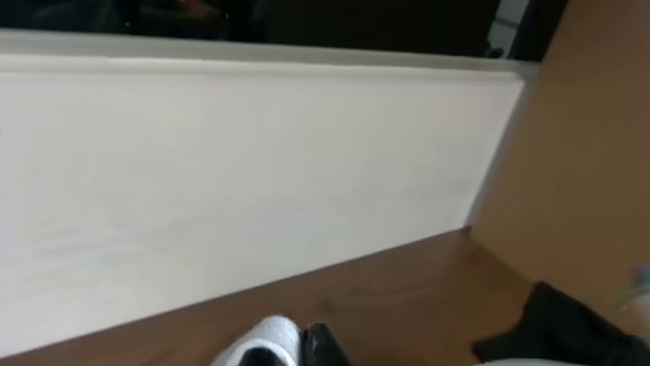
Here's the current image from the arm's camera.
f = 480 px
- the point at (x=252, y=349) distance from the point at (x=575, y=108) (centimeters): 96.1
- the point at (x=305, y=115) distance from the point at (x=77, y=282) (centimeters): 35.9
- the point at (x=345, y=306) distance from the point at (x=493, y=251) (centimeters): 44.2
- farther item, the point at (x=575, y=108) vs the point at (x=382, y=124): point at (x=575, y=108)
